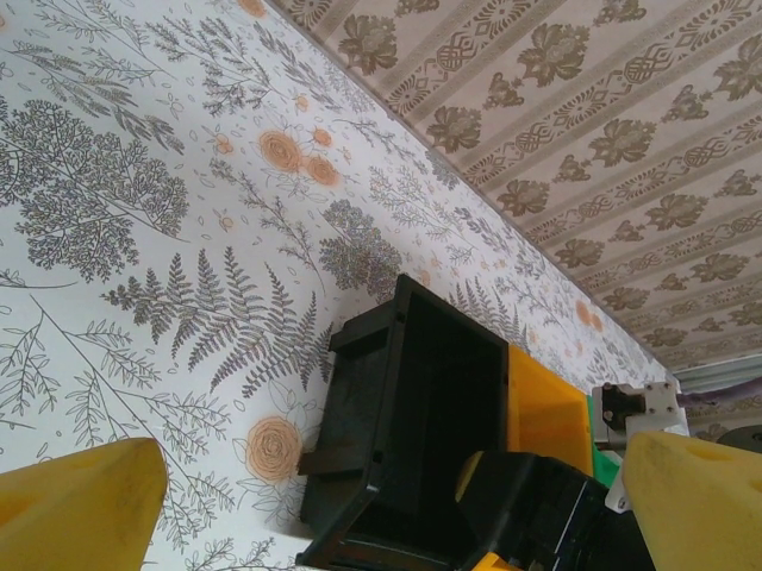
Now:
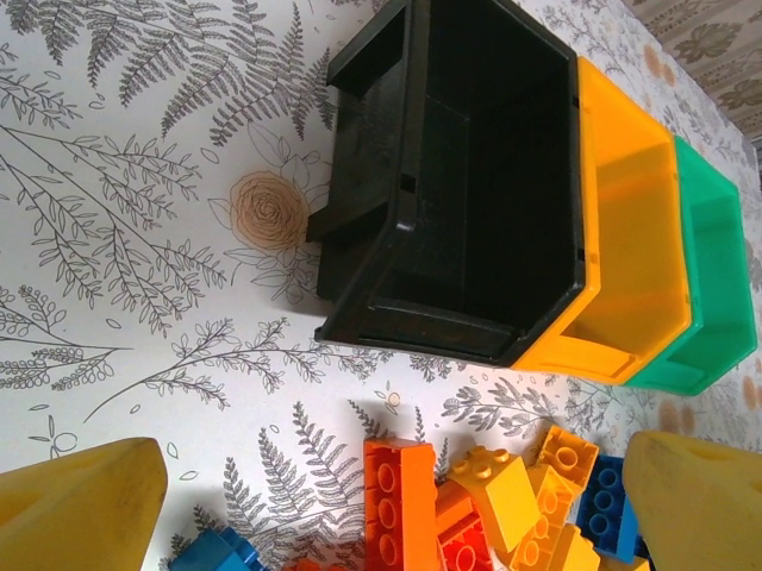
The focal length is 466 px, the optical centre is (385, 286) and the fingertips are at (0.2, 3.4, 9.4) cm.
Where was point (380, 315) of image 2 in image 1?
[348, 547]
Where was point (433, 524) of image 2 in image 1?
out of view
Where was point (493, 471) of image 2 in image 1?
out of view
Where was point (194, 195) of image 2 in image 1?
[223, 436]
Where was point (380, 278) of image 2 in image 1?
[351, 522]
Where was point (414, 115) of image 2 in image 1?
[387, 405]
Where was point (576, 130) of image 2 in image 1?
[505, 402]
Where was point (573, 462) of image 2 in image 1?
out of view
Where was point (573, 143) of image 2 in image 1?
[501, 412]
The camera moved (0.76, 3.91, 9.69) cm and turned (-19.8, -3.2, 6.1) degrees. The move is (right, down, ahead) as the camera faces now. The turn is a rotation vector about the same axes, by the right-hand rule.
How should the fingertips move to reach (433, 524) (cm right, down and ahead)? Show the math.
Match in image 1: out of view, so can't triangulate
Estimated depth ≈ 21.3 cm
Right of the camera ≈ 2.3 cm
Down from the camera ≈ 11.0 cm
Offset = (right, down, depth) - fingertips = (2.3, 11.0, 21.3) - (0.2, 3.4, 9.4) = (2.1, 7.6, 11.9) cm
Would closing now pinch that exact spot? no
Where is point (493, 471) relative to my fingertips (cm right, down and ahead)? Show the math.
Match in image 1: out of view, so can't triangulate
Estimated depth ≈ 24.5 cm
Right of the camera = (x - centre x) · depth / focal length = (493 - 385) · 24.5 / 466 = 5.7 cm
Down from the camera = (y - centre y) · depth / focal length = (471 - 286) · 24.5 / 466 = 9.7 cm
Offset = (right, down, depth) - fingertips = (5.7, 9.7, 24.5) - (0.2, 3.4, 9.4) = (5.5, 6.3, 15.1) cm
Would closing now pinch that exact spot? no
